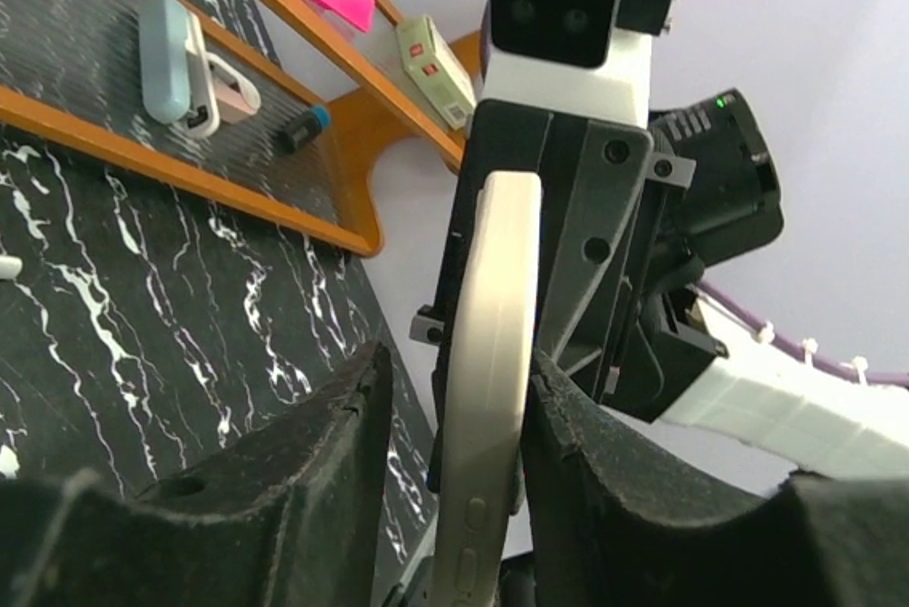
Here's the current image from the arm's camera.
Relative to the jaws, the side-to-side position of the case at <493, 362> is 0.7 cm to the right.
